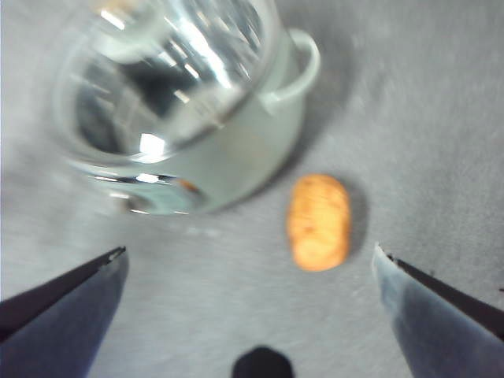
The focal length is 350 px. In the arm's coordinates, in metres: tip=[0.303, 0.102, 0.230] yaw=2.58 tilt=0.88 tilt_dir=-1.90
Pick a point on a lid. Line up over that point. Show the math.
Lid: pixel (137, 98)
Spot straight below the gripper: (321, 324)
Error right in the picture ~ -0.186 m
Error up in the picture ~ 0.242 m
Picture right, in the arm's axes = (cos(yaw), sin(yaw)) = (cos(2.58), sin(2.58)) = (-0.846, 0.533)
Picture up, in the arm's axes = (-sin(yaw), cos(yaw)) = (-0.533, -0.846)
Move = error right * picture right + error up * picture up = -0.186 * (-0.846, 0.533) + 0.242 * (-0.533, -0.846) = (0.028, -0.304) m
Target = tip + move = (0.303, 0.102) + (0.028, -0.304) = (0.331, -0.202) m
Length of the move = sqrt(0.028**2 + (-0.304)**2) = 0.305 m
Lined up already (within 0.02 m)? 0.305 >= 0.02, so no
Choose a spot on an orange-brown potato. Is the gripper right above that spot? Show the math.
Orange-brown potato: pixel (319, 220)
Spot straight below the gripper: (321, 324)
Error right in the picture ~ 0.010 m
Error up in the picture ~ 0.077 m
Picture right, in the arm's axes = (cos(yaw), sin(yaw)) = (cos(2.58), sin(2.58)) = (-0.846, 0.533)
Picture up, in the arm's axes = (-sin(yaw), cos(yaw)) = (-0.533, -0.846)
Move = error right * picture right + error up * picture up = 0.010 * (-0.846, 0.533) + 0.077 * (-0.533, -0.846) = (-0.050, -0.060) m
Target = tip + move = (0.303, 0.102) + (-0.050, -0.060) = (0.253, 0.042) m
Length of the move = sqrt((-0.050)**2 + (-0.060)**2) = 0.078 m
Lined up (within 0.02 m)? 0.078 >= 0.02, so no
